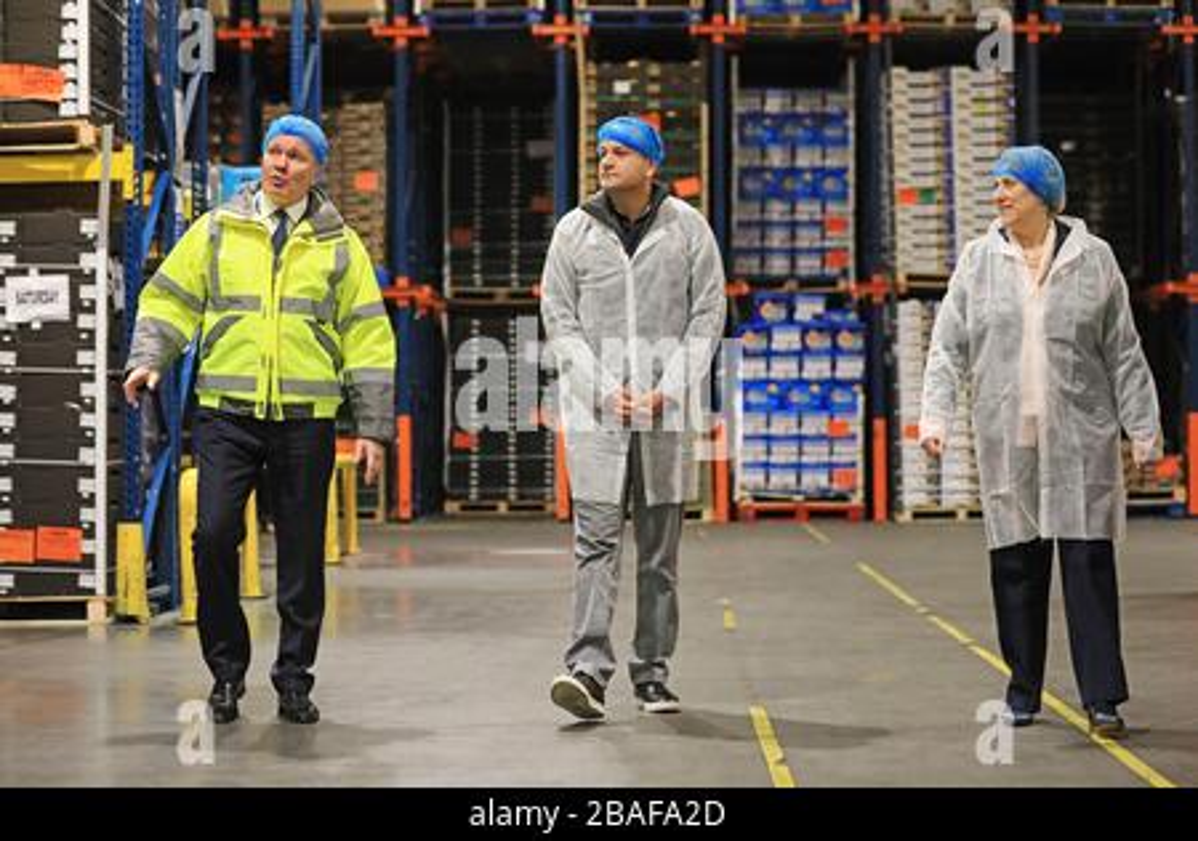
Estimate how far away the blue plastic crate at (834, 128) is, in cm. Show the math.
Endpoints: (835, 111), (835, 147)
Physical span ≈ 34.4 cm
Span in pixels = 147 − 111 = 36 px
Focal length ≈ 1970 px
Depth = focal length × physical span ÷ span in pixels = 1970 × 34.4 ÷ 36 = 1882.4 cm
